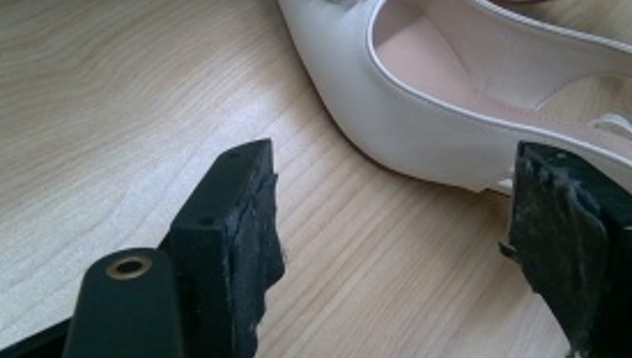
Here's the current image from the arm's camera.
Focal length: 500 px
Depth to the flat shoe located at (x=456, y=58), please. (in mm) A rough figure will do. 229 millimetres
So how far away from us is pixel (x=545, y=281) in this picture? (in mm) A rough figure will do. 90 millimetres
How far is pixel (x=511, y=49) from me, looking through this camera? (in mm) A rough figure will do. 205 millimetres
